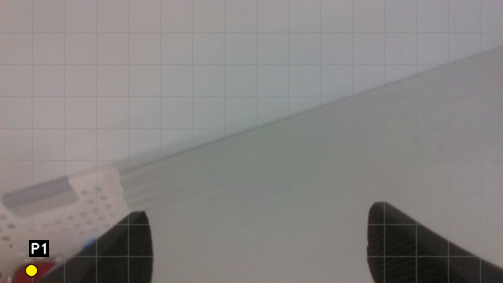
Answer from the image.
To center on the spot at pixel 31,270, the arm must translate left.
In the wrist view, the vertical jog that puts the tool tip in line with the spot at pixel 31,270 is 0.225 meters down.
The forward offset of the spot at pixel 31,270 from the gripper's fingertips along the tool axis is 0.243 meters.
